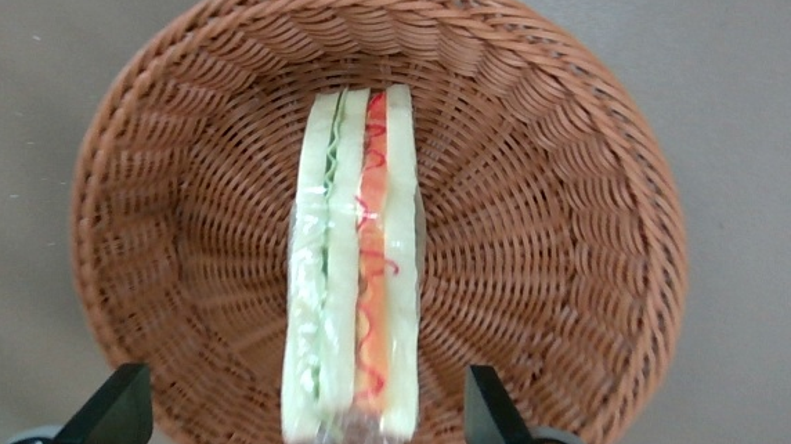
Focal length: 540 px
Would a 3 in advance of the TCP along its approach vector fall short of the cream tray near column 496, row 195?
I can't see the cream tray here.
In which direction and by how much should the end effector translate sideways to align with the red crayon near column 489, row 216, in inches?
I can't answer that: there isn't a red crayon in the photo.
